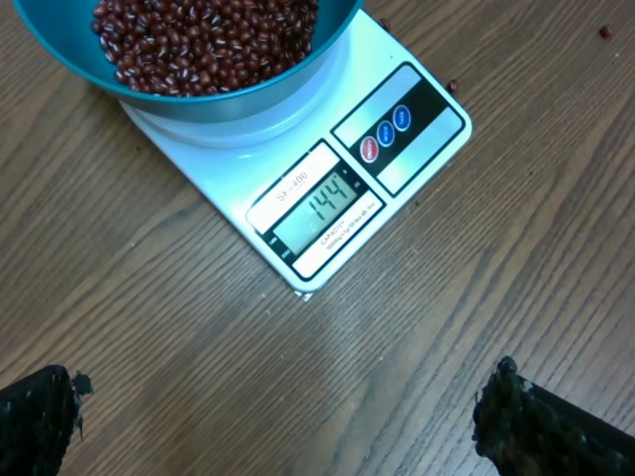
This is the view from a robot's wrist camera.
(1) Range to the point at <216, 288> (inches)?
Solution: 10.2
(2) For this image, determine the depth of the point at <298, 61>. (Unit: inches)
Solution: 9.3
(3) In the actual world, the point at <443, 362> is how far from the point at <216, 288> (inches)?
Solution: 5.7
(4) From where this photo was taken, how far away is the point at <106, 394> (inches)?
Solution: 9.7
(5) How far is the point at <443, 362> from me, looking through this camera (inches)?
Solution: 10.4
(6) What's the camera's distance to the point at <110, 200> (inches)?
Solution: 10.4
